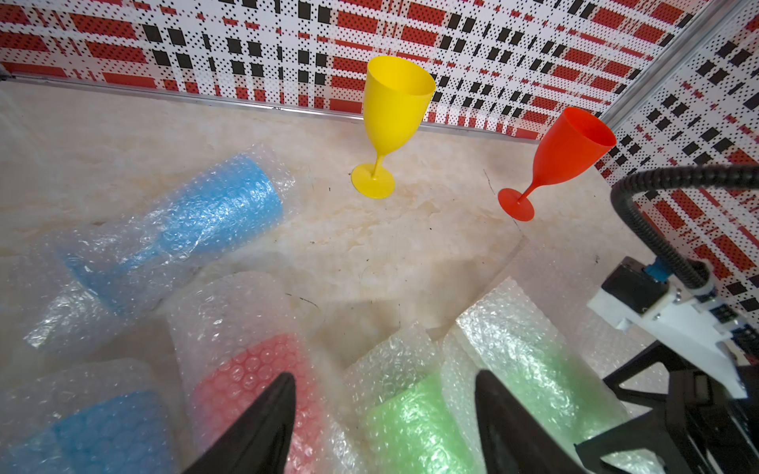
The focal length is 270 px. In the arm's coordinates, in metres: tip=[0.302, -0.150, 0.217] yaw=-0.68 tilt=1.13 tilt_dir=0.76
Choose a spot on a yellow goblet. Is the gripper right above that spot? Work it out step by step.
Yellow goblet: pixel (391, 70)
Going straight down, the gripper lands at: (335, 419)
Error right in the picture ≈ 0.024 m
Error up in the picture ≈ 0.349 m
Picture right, in the arm's axes = (cos(yaw), sin(yaw)) = (cos(-0.68), sin(-0.68)) = (0.778, -0.629)
Picture up, in the arm's axes = (-sin(yaw), cos(yaw)) = (0.629, 0.778)
Move = error right × picture right + error up × picture up = 0.024 × (0.778, -0.629) + 0.349 × (0.629, 0.778) = (0.238, 0.256) m
New position = tip + move = (0.302, -0.150) + (0.238, 0.256) = (0.540, 0.106) m
Distance to move = √(0.238² + 0.256²) = 0.350 m
Lined up (within 0.02 m)? 0.350 ≥ 0.02, so no
